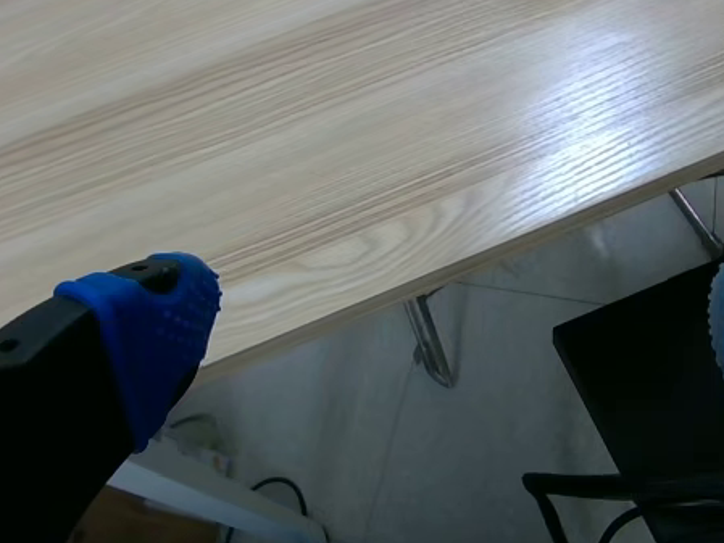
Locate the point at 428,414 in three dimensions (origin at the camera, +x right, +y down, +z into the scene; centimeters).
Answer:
(10.6, 22.7, 100.6)

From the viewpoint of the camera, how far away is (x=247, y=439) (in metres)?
1.070

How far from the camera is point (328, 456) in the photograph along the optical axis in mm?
1018

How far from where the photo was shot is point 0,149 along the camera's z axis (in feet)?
1.355

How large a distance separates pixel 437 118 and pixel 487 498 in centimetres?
73.3

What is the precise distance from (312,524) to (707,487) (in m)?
0.620

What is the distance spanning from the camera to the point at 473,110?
13.27 inches

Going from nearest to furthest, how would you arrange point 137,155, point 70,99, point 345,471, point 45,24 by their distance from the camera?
point 137,155
point 70,99
point 45,24
point 345,471

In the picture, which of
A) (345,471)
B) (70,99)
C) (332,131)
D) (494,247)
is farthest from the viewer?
(345,471)

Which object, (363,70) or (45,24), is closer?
(363,70)

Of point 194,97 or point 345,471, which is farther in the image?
point 345,471

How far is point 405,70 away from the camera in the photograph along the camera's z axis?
36.4 centimetres

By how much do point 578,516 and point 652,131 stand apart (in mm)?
728

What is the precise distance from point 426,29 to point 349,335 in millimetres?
779

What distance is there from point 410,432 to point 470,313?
0.222m

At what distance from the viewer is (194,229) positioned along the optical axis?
0.343 m

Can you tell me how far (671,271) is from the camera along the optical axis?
3.313 feet

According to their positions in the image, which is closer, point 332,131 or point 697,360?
point 332,131

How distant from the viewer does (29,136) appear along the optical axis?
0.413 m

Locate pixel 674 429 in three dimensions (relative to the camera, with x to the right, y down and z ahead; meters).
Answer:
(0.232, 0.118, 0.454)

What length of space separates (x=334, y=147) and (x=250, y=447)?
81.4 centimetres

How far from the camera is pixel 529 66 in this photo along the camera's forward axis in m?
0.342

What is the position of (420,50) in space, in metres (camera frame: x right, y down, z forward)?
(0.034, -0.130, 0.368)
